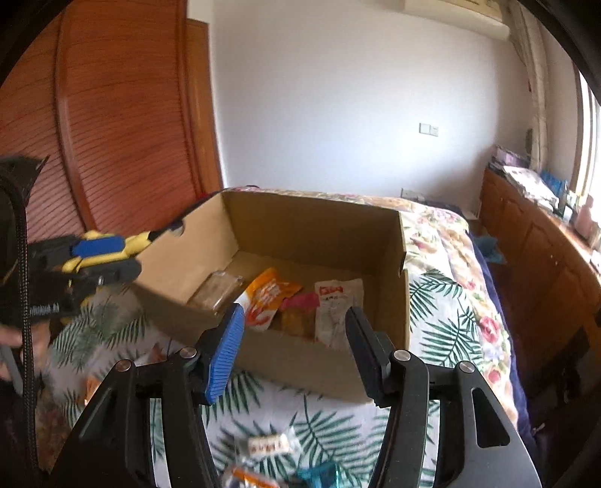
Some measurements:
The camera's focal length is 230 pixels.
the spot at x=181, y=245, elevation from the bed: 9.0 cm
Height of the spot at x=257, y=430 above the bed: 0.0 cm
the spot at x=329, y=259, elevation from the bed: 1.8 cm
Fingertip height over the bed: 16.0 cm
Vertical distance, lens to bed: 26.5 cm
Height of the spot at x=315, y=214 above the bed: 9.7 cm
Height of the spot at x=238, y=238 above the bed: 2.8 cm
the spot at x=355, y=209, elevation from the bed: 11.4 cm
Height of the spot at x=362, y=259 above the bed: 3.0 cm
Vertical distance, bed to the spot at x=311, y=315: 2.0 cm
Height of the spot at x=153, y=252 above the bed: 11.2 cm
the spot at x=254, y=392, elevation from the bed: 0.0 cm
